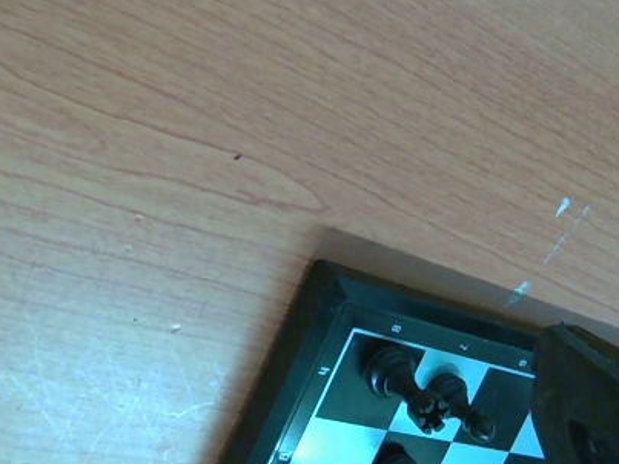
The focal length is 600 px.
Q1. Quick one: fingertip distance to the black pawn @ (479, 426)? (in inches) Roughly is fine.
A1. 5 inches

